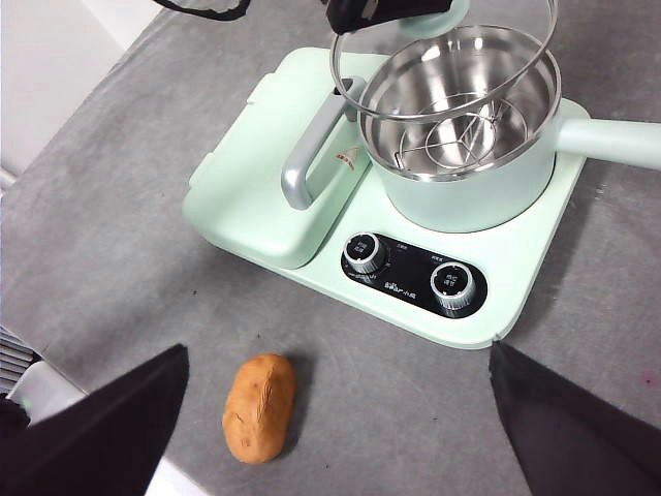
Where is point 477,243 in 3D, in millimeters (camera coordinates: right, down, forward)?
(118, -3, 395)

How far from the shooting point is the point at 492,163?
32.8 cm

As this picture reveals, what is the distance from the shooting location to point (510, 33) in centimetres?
37.0

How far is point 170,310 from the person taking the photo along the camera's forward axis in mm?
547

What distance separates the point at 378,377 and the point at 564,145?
24.8 cm

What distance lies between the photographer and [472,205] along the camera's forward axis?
0.365 m

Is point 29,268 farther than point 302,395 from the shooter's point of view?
Yes

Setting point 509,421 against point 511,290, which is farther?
point 511,290

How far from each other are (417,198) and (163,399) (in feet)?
0.984

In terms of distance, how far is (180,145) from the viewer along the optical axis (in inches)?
27.31

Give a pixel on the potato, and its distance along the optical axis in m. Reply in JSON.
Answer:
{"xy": [260, 408], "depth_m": 0.398}

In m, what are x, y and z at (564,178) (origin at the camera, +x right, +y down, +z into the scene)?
(0.191, -0.058, 0.397)

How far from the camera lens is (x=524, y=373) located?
3.99 inches

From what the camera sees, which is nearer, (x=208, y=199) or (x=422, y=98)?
(x=422, y=98)

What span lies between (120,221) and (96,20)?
1142mm

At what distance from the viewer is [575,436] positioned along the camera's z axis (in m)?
0.085

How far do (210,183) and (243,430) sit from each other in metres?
0.248

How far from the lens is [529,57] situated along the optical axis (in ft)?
1.188
